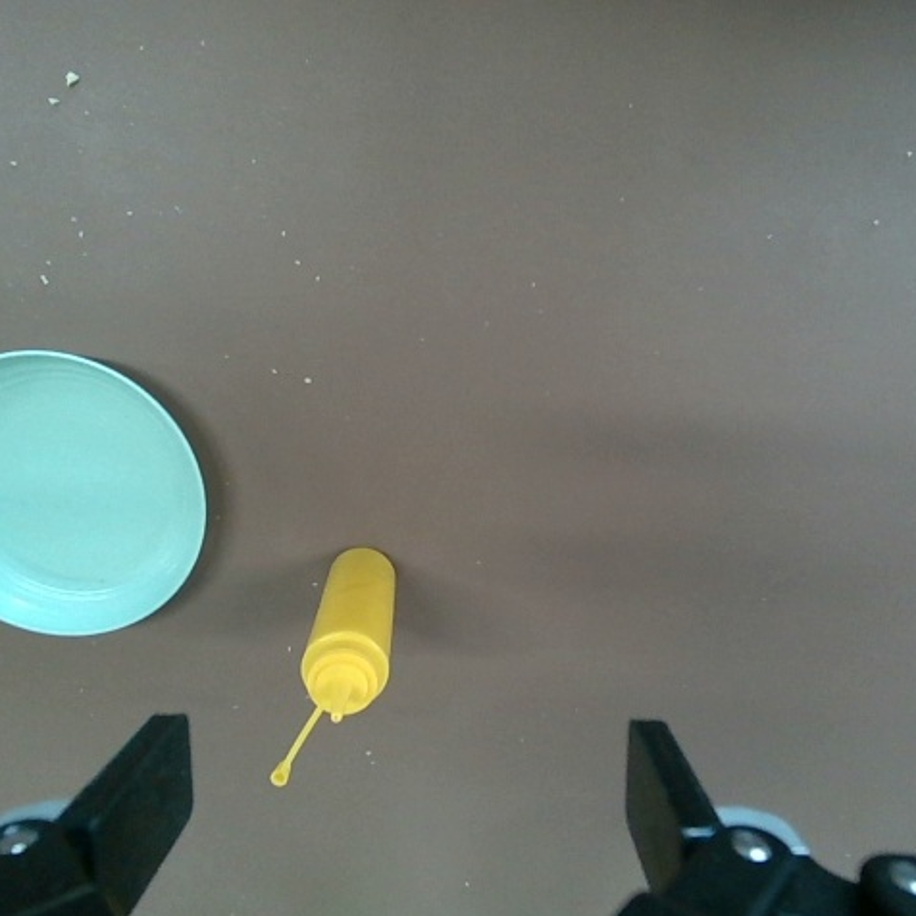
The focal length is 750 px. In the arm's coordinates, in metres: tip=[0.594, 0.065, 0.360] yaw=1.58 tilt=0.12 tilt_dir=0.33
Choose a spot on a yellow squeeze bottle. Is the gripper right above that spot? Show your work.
Yellow squeeze bottle: pixel (347, 662)
Spot straight below the gripper: (423, 432)
Offset right in the image: about -0.042 m
Offset up in the image: about -0.097 m
Image right, in the arm's axes = (cos(yaw), sin(yaw)) = (cos(1.58), sin(1.58)) = (-0.009, 1.000)
Image up, in the arm's axes = (-sin(yaw), cos(yaw)) = (-1.000, -0.009)
Move = offset right * image right + offset up * image up = -0.042 * (-0.009, 1.000) + (-0.097) * (-1.000, -0.009) = (0.097, -0.041) m
Target = tip + move = (0.594, 0.065) + (0.097, -0.041) = (0.691, 0.024) m
Distance to move = sqrt(0.097^2 + (-0.041)^2) = 0.105 m
Lined up (within 0.02 m)? 0.105 >= 0.02, so no
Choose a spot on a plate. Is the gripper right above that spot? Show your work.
Plate: pixel (56, 505)
Spot straight below the gripper: (423, 432)
Offset right in the image: about -0.254 m
Offset up in the image: about -0.046 m
Image right, in the arm's axes = (cos(yaw), sin(yaw)) = (cos(1.58), sin(1.58)) = (-0.009, 1.000)
Image up, in the arm's axes = (-sin(yaw), cos(yaw)) = (-1.000, -0.009)
Move = offset right * image right + offset up * image up = -0.254 * (-0.009, 1.000) + (-0.046) * (-1.000, -0.009) = (0.048, -0.254) m
Target = tip + move = (0.594, 0.065) + (0.048, -0.254) = (0.642, -0.189) m
Distance to move = sqrt(0.048^2 + (-0.254)^2) = 0.258 m
Lined up (within 0.02 m)? 0.258 >= 0.02, so no
